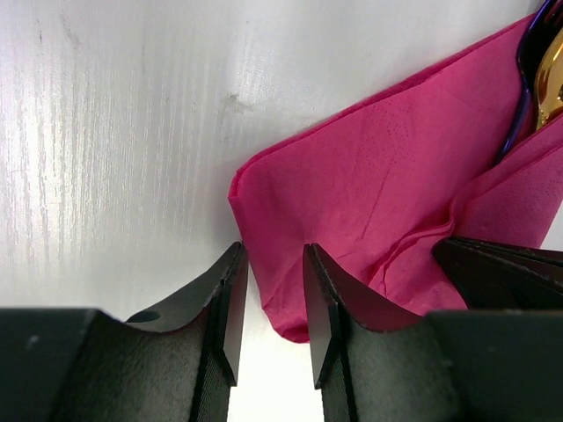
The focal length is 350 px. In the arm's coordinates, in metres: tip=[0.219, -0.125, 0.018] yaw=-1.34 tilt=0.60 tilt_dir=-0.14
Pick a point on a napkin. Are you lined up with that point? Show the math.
Napkin: at (393, 176)
Where the gripper would land if lowered straight down: (272, 251)
Offset right in the picture ≈ 0.057 m
Offset up in the picture ≈ 0.031 m
Picture right, in the arm's axes = (cos(yaw), sin(yaw)) = (cos(-1.34), sin(-1.34)) = (0.229, -0.973)
Picture up, in the arm's axes = (-sin(yaw), cos(yaw)) = (0.973, 0.229)
Move = offset right · picture right + offset up · picture up = 0.057 · (0.229, -0.973) + 0.031 · (0.973, 0.229) = (0.043, -0.048) m
New position = tip + move = (0.219, -0.125) + (0.043, -0.048) = (0.262, -0.173) m
Distance to move = √(0.043² + (-0.048)²) = 0.064 m
Lined up (within 0.02 m)? 0.064 ≥ 0.02, so no
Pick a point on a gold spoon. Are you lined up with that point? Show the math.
Gold spoon: at (548, 85)
Where the gripper would land if lowered straight down: (272, 251)
Offset right in the picture ≈ 0.125 m
Offset up in the picture ≈ 0.071 m
Picture right, in the arm's axes = (cos(yaw), sin(yaw)) = (cos(-1.34), sin(-1.34)) = (0.229, -0.973)
Picture up, in the arm's axes = (-sin(yaw), cos(yaw)) = (0.973, 0.229)
Move = offset right · picture right + offset up · picture up = 0.125 · (0.229, -0.973) + 0.071 · (0.973, 0.229) = (0.098, -0.105) m
New position = tip + move = (0.219, -0.125) + (0.098, -0.105) = (0.317, -0.230) m
Distance to move = √(0.098² + (-0.105)²) = 0.144 m
Lined up (within 0.02 m)? 0.144 ≥ 0.02, so no
